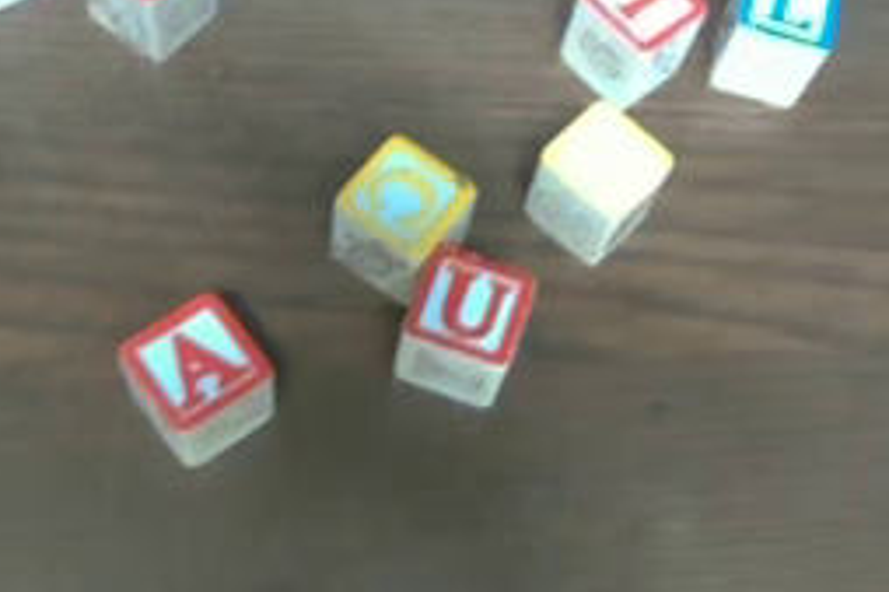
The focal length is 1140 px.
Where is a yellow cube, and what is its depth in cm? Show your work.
Pixel: (404, 204)
Edges: (355, 276), (442, 161)
Size in the image = √((442 - 355)² + (276 - 161)²) = 144 px
True size ≈ 4.1 cm
Distance = focal length · true size / size in the image = 1140 · 4.1 / 144 = 32.5 cm
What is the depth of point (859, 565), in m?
0.328
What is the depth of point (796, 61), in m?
0.359
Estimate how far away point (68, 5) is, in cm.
35.9
